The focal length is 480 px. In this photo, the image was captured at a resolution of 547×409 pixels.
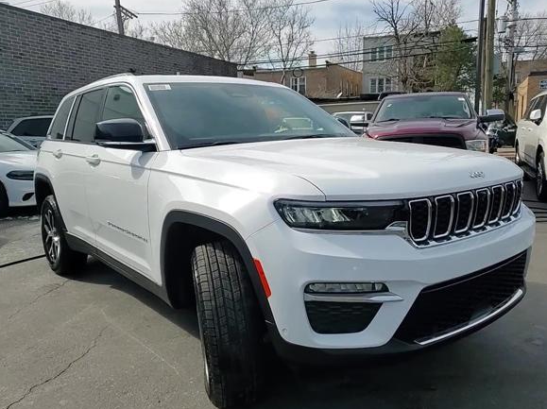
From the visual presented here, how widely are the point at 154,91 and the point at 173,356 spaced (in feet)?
5.72

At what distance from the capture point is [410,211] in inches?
79.5

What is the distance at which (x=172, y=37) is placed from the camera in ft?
123

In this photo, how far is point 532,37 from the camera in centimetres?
4495

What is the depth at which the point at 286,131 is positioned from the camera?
11.1ft

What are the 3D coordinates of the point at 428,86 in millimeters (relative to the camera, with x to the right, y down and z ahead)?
(10715, -8168, 33485)

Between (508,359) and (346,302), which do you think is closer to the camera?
(346,302)

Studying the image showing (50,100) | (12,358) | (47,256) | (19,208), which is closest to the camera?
(12,358)

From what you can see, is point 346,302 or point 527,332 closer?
point 346,302

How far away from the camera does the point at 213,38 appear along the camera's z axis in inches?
1426

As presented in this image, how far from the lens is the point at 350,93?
60.5 metres

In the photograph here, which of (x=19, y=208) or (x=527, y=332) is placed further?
(x=19, y=208)

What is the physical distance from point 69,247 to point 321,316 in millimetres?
3202

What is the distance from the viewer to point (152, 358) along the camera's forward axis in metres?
3.04

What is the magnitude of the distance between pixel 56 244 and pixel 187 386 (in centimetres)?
264

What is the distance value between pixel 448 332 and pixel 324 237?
2.48ft

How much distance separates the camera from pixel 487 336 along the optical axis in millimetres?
3193

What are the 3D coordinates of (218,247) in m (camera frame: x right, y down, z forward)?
(-0.27, 0.21, 2.35)

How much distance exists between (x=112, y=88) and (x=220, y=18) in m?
35.0

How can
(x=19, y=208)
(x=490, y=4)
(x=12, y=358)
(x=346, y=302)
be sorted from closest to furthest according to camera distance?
(x=346, y=302) → (x=12, y=358) → (x=19, y=208) → (x=490, y=4)

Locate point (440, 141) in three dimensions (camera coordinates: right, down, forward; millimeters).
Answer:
(2395, -907, 6939)

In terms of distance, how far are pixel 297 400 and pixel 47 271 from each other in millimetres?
3435

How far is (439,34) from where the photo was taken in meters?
32.1
